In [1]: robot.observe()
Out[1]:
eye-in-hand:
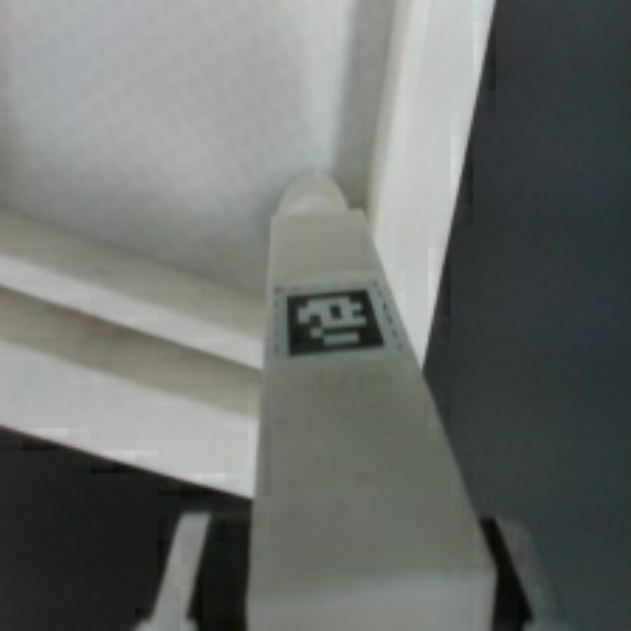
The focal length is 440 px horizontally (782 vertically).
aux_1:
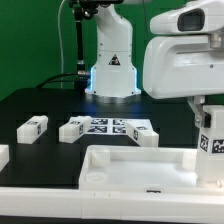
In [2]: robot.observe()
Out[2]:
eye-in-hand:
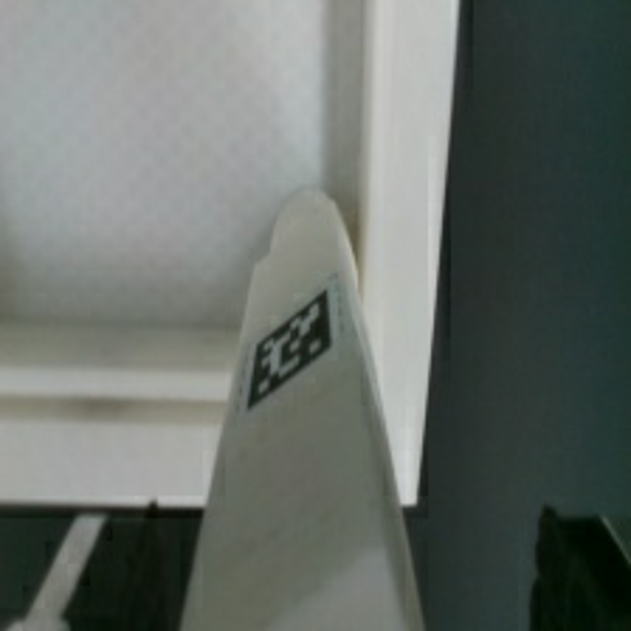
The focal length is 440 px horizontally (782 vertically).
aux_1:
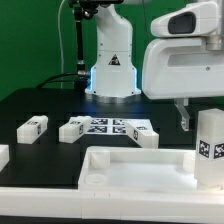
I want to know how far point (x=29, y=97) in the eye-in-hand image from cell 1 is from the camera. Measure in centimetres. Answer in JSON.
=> {"result_cm": 16.9}
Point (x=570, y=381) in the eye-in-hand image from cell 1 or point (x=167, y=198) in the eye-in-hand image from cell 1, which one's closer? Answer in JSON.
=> {"result": "point (x=167, y=198) in the eye-in-hand image from cell 1"}
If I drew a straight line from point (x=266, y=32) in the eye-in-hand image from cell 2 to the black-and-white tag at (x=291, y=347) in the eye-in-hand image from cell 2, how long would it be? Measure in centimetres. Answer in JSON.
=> {"result_cm": 9.2}
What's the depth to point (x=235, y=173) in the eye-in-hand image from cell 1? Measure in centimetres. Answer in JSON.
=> {"result_cm": 18.0}
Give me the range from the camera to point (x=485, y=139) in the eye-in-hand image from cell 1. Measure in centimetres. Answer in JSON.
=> {"result_cm": 18.5}
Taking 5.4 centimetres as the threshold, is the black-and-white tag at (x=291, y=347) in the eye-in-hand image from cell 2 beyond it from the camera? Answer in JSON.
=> {"result": true}
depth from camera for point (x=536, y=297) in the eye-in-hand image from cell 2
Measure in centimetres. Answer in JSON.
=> {"result_cm": 19.7}
